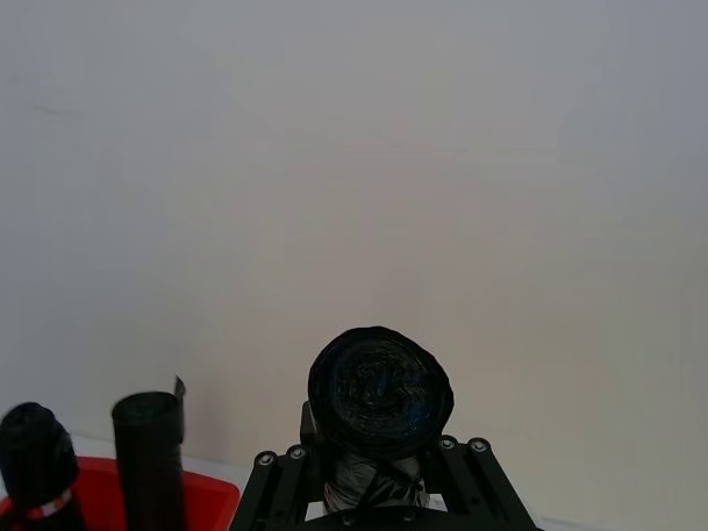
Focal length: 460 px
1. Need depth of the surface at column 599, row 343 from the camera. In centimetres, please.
38.3
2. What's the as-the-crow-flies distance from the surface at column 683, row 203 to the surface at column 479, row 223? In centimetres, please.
14.6
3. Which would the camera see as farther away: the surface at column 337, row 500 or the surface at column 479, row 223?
surface at column 479, row 223
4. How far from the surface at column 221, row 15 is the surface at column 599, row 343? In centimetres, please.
39.7
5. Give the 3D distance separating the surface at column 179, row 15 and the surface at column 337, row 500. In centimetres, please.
35.0
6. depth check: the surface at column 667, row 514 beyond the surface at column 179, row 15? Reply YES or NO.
YES
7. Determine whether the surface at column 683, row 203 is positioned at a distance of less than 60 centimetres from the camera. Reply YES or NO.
YES
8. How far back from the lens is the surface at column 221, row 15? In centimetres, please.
33.6
